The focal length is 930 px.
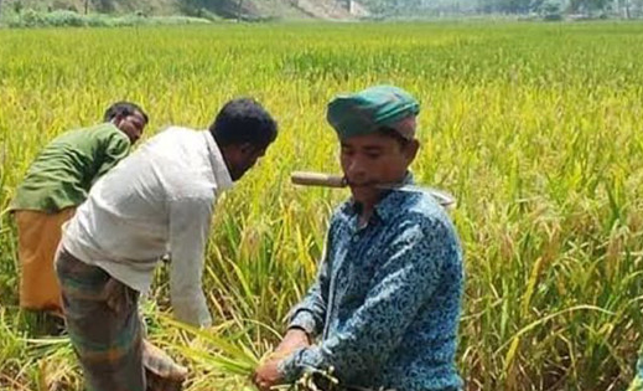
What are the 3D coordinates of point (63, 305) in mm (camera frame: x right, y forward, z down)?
(-808, 2891, 346)

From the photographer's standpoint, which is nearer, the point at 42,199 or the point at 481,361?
the point at 481,361

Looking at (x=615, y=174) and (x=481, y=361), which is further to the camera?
(x=615, y=174)

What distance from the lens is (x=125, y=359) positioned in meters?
2.92

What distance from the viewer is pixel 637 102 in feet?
26.8

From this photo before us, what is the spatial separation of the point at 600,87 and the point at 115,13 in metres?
48.6

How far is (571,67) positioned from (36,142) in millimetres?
10681

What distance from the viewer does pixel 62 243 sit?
284cm

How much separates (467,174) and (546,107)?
3.29 metres

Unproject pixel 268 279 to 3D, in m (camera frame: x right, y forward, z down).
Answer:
(-0.21, 3.68, 0.34)

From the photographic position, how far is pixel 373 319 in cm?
180

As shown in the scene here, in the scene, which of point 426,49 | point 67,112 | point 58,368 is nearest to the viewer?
point 58,368

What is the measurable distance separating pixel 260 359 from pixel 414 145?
654mm

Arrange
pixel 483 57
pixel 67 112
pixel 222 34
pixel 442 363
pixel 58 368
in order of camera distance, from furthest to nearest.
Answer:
1. pixel 222 34
2. pixel 483 57
3. pixel 67 112
4. pixel 58 368
5. pixel 442 363

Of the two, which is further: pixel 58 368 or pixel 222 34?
pixel 222 34

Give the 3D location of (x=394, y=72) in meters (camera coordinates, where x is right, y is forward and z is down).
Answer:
(1.04, 13.23, -1.75)

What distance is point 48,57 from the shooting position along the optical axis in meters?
14.3

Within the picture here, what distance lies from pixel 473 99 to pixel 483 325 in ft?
17.5

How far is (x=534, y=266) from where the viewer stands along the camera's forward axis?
3.28 m

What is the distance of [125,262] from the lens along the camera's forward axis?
107 inches

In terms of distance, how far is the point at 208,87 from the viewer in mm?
9462

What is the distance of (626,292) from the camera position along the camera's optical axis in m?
3.35

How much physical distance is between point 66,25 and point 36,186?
39.2 m
